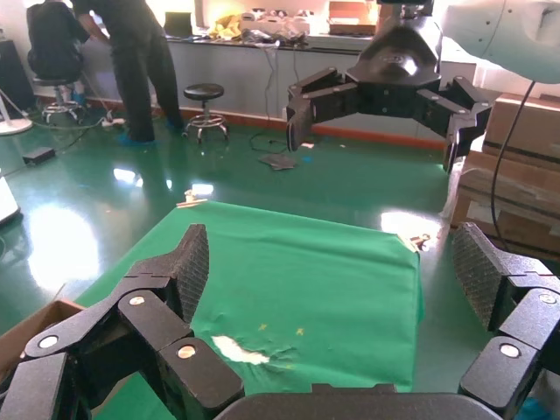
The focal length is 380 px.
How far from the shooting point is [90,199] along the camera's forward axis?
2417 millimetres

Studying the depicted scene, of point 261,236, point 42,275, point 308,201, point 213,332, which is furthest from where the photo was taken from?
point 308,201

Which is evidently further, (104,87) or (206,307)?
(104,87)

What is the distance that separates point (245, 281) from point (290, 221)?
20.9cm

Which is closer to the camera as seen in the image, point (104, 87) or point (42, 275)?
point (42, 275)

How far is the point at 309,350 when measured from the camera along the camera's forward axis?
0.597 m

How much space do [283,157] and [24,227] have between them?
1675mm

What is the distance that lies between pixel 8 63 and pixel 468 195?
13.558 feet

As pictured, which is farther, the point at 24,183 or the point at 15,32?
the point at 15,32

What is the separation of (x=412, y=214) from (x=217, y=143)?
168.0 cm

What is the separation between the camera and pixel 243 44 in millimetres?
3099

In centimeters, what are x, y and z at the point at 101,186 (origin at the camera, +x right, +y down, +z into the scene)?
(-114.4, -14.9, 254.2)

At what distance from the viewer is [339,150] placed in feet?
10.022

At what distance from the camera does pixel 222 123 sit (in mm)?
3326

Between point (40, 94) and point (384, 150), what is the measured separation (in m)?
3.488

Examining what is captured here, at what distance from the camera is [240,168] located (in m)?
2.768

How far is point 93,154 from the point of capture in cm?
296.7

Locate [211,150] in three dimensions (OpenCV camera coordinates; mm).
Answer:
(-528, -459, 3014)

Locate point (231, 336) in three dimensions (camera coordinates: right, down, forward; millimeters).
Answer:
(-78, 206, 624)

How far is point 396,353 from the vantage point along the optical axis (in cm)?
58.5

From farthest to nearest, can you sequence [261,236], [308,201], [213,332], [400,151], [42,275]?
1. [400,151]
2. [308,201]
3. [42,275]
4. [261,236]
5. [213,332]

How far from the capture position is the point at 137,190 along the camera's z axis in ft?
8.244

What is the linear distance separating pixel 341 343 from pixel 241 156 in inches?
96.19
